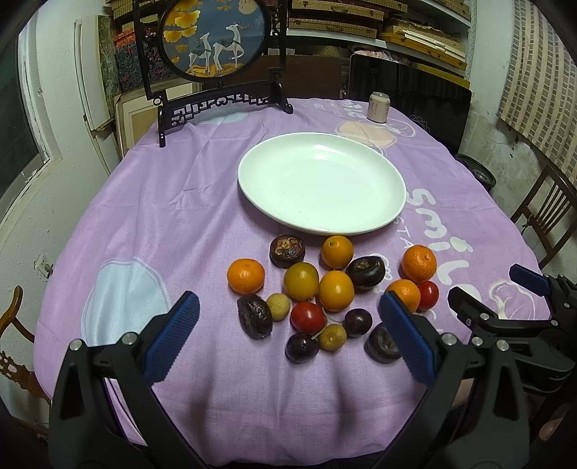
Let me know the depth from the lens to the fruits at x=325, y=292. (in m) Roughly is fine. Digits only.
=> 0.20
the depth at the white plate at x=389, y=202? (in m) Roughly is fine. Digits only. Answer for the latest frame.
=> 0.30
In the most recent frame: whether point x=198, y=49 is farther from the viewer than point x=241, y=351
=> Yep
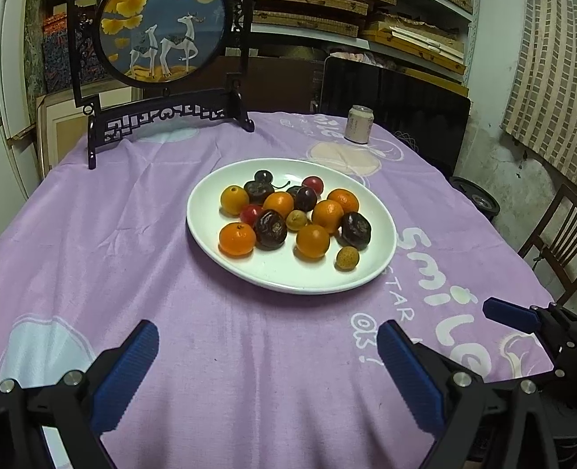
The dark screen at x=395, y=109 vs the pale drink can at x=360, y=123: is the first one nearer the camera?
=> Nope
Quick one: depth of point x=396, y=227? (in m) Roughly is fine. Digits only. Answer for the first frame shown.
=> 0.29
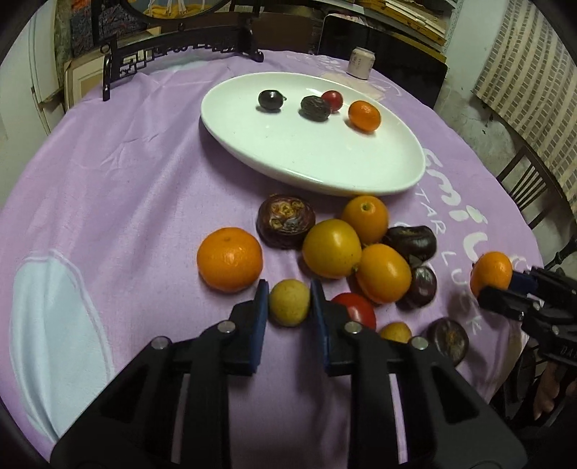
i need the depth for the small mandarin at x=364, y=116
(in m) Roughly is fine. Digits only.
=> 0.24
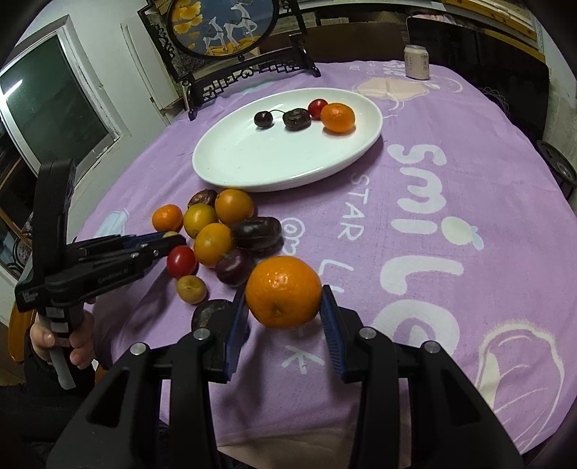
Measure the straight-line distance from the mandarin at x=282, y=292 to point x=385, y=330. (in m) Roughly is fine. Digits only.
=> 0.08
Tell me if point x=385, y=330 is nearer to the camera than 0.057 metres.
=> Nope
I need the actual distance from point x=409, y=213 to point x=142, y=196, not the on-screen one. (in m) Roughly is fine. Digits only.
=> 0.39
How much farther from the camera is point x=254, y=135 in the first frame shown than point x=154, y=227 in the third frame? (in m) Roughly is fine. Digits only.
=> 0.33
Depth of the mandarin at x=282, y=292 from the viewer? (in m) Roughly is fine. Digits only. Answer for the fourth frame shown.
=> 0.10
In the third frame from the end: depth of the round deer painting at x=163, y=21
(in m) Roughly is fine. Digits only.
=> 0.38
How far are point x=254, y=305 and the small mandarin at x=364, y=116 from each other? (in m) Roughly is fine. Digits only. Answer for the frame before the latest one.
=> 0.25
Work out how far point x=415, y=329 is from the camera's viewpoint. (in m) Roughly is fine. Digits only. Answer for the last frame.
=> 0.12
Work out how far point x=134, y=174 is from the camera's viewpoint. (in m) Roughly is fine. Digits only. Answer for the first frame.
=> 0.38
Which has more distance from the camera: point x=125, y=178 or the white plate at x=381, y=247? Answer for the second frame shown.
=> point x=125, y=178
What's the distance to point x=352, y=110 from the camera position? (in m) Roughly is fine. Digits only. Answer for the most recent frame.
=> 0.24
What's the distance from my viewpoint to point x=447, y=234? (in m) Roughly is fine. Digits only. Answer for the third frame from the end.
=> 0.39
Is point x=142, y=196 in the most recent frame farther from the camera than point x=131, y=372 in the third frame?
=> Yep
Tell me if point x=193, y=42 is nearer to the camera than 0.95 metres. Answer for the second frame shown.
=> Yep
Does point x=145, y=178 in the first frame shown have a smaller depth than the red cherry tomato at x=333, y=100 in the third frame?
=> Nope
